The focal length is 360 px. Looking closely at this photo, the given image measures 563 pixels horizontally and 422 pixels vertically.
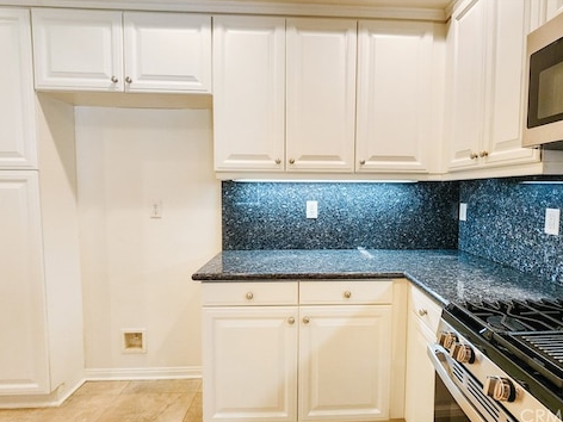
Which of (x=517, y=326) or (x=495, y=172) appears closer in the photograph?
(x=517, y=326)

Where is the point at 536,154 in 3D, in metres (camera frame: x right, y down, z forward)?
(0.85, -0.19, 1.12)

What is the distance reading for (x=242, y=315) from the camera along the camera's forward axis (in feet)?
5.51

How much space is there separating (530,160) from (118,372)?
2.58 m

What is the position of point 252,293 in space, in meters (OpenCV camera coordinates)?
(-0.13, 0.39, 1.67)

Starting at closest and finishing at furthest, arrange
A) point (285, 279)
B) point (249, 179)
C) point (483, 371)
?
point (483, 371)
point (285, 279)
point (249, 179)

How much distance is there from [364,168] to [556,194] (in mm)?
879

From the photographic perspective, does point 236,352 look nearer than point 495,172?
No

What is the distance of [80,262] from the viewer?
2.34m

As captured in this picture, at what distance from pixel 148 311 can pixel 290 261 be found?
1086 mm

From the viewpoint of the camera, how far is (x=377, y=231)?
2.21 meters

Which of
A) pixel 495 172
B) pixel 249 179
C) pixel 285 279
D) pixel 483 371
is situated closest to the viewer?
pixel 483 371

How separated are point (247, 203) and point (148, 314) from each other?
97 centimetres

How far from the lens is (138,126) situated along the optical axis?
2277 mm

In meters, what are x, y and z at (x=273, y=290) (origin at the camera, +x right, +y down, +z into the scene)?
(-0.03, 0.37, 1.67)

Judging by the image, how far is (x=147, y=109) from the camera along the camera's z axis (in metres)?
2.28

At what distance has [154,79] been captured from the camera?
1900 millimetres

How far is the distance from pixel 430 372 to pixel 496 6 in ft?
4.90

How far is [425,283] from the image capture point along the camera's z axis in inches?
57.0

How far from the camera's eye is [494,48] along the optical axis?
1361 millimetres

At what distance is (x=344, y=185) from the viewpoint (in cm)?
221

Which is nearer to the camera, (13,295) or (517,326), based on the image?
(517,326)

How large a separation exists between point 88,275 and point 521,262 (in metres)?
2.47
